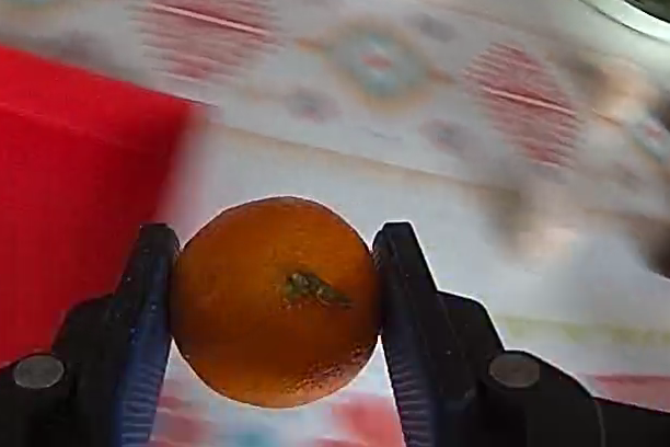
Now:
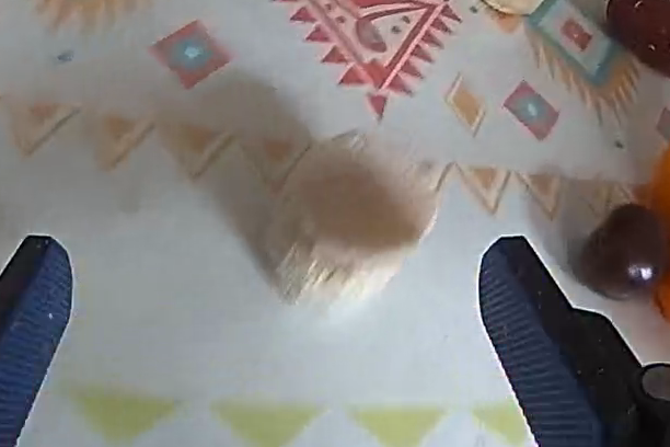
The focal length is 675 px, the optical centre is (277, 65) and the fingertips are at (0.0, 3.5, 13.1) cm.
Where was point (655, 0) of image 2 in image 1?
out of view
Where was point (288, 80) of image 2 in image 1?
[501, 156]
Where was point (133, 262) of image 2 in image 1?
[447, 245]
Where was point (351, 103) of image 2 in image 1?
[535, 170]
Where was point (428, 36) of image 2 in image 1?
[569, 133]
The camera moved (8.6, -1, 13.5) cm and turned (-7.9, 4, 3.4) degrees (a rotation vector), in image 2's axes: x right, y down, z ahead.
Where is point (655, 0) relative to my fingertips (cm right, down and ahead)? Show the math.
Same point in image 1: out of view, so can't triangulate
Depth by eye ≈ 24.0 cm
Right of the camera ≈ 15.2 cm
Down from the camera ≈ -2.6 cm
Offset = (right, down, depth) - fingertips = (15.2, -2.6, 24.0) - (0.0, 3.5, 13.1) = (15.2, -6.1, 10.9) cm
If I closed now, would that point be between the fingertips? no
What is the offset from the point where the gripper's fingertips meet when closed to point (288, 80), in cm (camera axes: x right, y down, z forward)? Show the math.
Same point in image 1: (501, 156)
Lens distortion: too large to triangulate
Depth by eye ≈ 19.5 cm
Right of the camera = (x - centre x) * depth / focal length = (288 - 277) * 19.5 / 675 = 0.3 cm
Down from the camera = (y - centre y) * depth / focal length = (80 - 65) * 19.5 / 675 = 0.4 cm
Offset = (right, down, depth) - fingertips = (0.3, 0.4, 19.5) - (0.0, 3.5, 13.1) = (0.3, -3.1, 6.4) cm
If I closed now, would that point be between the fingertips? no
